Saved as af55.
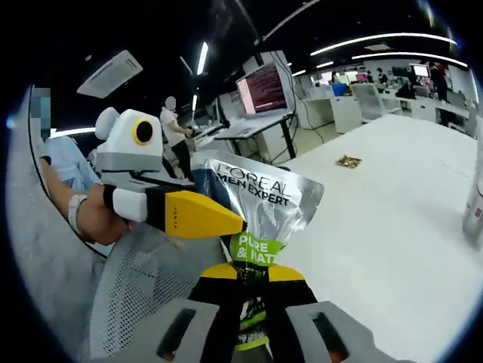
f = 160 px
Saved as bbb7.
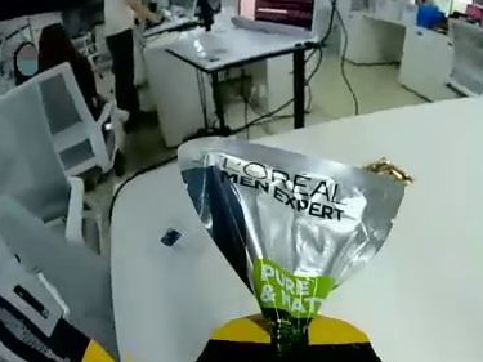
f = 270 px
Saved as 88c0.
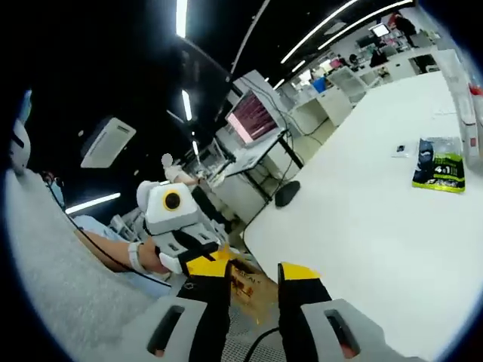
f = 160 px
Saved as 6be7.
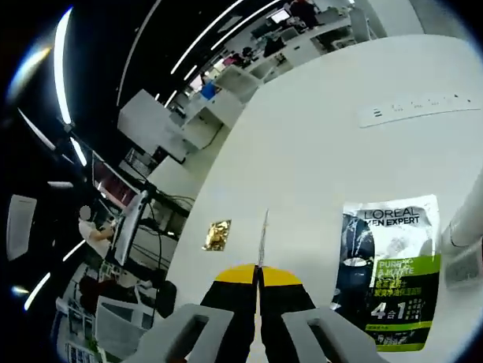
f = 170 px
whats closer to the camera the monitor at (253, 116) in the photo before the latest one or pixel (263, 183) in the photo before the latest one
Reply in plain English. The monitor at (253, 116) in the photo before the latest one, it seems.
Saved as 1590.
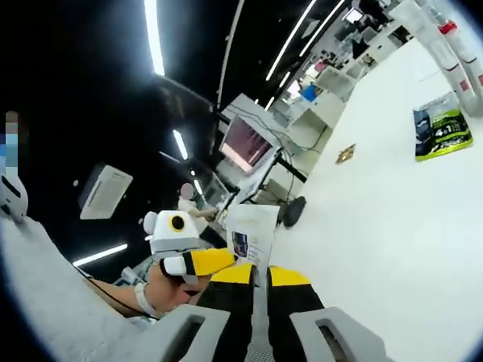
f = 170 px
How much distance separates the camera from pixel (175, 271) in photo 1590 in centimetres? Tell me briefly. Roughly 16cm.
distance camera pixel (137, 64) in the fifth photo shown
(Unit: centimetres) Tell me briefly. Looks like 144cm.
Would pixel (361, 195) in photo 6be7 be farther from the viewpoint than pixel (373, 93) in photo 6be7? No
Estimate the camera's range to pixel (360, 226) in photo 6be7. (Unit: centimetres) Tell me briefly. Close to 14cm.
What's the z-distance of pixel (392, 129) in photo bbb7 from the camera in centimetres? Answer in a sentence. I'd say 44cm.
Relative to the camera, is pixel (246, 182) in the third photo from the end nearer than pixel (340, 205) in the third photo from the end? No
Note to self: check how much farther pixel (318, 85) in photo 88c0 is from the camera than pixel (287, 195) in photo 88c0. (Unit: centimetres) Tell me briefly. 181cm behind.
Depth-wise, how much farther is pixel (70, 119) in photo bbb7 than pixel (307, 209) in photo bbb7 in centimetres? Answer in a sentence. The gap is 88cm.
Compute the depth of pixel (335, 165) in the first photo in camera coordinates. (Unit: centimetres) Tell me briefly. Around 39cm.
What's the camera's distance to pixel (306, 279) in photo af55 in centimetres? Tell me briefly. About 18cm from the camera.
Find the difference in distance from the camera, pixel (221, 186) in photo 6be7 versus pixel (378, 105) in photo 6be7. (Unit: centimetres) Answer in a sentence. Depth difference is 22cm.
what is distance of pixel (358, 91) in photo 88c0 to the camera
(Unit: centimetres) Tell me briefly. 128cm, roughly.
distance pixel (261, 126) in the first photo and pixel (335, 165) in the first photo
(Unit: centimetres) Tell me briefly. 31cm or so.
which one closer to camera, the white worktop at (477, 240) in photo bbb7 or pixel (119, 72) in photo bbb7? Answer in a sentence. The white worktop at (477, 240) in photo bbb7 is closest.
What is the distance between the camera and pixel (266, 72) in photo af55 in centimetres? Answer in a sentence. I'd say 54cm.
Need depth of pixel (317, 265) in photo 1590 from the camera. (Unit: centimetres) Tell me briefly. Roughly 24cm from the viewpoint.
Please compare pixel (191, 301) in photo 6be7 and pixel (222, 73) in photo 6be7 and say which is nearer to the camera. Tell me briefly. Should be pixel (191, 301) in photo 6be7.
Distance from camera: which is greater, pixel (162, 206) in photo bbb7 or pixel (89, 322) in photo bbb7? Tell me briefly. Pixel (162, 206) in photo bbb7.
